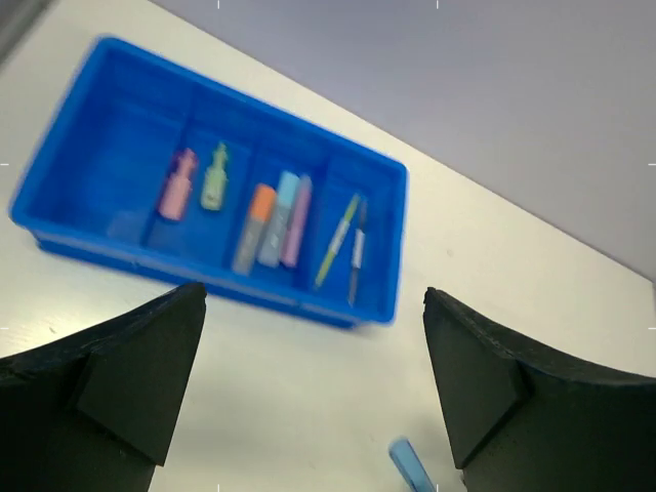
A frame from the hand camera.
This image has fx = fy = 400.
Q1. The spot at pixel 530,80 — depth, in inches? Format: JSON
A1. {"estimate_in": 18.5}

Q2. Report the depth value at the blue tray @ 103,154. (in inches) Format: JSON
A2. {"estimate_in": 16.1}

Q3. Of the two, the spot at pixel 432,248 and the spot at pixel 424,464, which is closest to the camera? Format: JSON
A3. {"estimate": "spot at pixel 424,464"}

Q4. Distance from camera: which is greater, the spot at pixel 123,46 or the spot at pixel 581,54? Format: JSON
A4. {"estimate": "spot at pixel 581,54"}

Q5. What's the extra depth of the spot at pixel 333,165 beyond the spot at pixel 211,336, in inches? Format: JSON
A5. {"estimate_in": 3.2}

